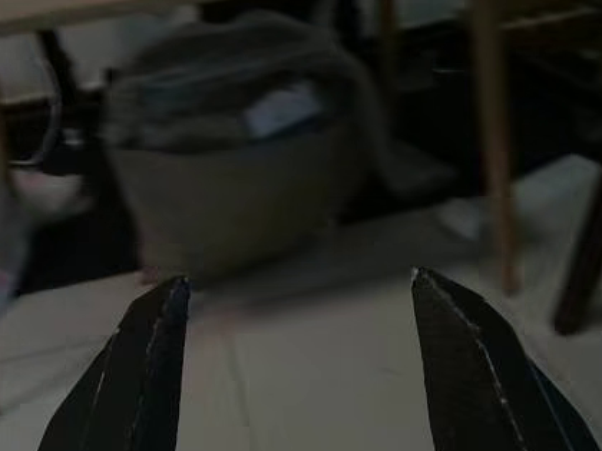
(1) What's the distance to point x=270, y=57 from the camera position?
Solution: 1025 millimeters
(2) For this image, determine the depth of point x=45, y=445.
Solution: 70 millimeters
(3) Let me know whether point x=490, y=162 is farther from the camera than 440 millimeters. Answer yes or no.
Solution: yes
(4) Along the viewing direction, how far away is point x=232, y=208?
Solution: 1004 millimeters
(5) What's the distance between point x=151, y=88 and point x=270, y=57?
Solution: 219 millimeters
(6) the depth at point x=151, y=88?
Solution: 994 millimeters
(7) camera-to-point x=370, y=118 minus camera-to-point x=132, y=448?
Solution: 1092 millimeters
